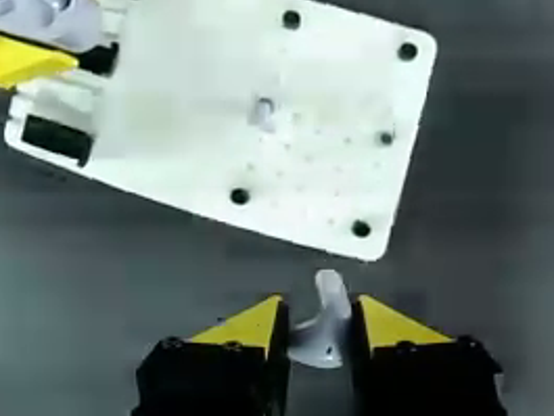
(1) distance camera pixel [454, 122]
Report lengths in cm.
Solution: 28.3 cm
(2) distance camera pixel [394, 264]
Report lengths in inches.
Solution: 11.6 in
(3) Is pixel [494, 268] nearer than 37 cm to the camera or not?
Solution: yes
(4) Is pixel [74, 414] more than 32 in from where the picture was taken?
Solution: no
